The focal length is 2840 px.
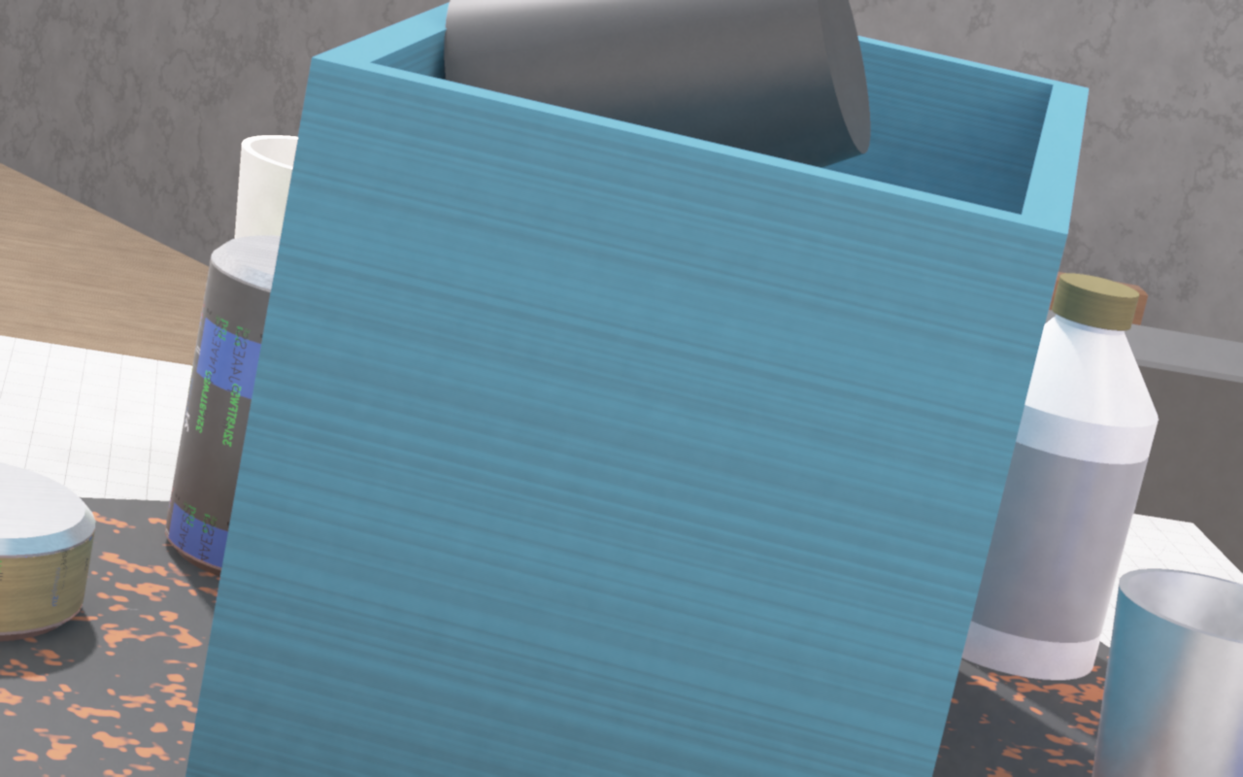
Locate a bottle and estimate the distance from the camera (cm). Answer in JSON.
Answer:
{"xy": [1066, 490], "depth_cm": 104.2}

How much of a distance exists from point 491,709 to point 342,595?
5.1 centimetres

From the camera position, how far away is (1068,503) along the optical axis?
1044mm

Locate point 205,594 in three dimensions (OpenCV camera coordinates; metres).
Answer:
(-0.142, 0.071, 0.971)

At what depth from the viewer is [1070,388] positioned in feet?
3.41

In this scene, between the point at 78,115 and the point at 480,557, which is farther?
the point at 78,115

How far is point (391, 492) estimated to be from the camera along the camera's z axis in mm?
762

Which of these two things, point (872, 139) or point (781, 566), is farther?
point (872, 139)

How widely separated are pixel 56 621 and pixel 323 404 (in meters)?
0.19

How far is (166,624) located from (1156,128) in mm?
2665

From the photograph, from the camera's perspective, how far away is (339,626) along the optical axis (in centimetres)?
77.4

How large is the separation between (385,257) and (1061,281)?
1.244 ft

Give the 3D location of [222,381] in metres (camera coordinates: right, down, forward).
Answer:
(-0.137, -0.002, 0.974)

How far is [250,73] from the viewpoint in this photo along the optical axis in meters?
4.67

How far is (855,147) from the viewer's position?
0.83 meters

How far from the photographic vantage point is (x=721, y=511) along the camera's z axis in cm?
74.7

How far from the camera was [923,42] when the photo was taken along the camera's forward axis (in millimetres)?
3693

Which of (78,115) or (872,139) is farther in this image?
(78,115)
